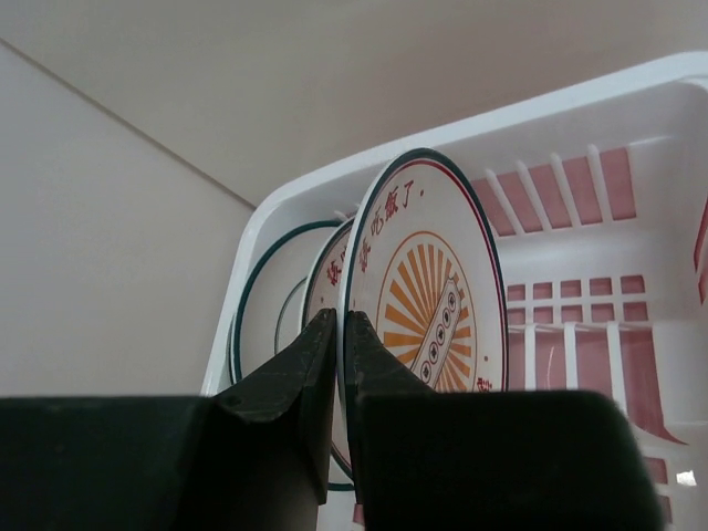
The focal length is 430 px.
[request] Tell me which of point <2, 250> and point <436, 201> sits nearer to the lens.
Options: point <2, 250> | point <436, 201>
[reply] point <436, 201>
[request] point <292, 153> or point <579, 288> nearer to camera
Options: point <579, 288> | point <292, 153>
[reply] point <579, 288>
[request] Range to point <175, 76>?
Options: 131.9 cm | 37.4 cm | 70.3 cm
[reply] 37.4 cm
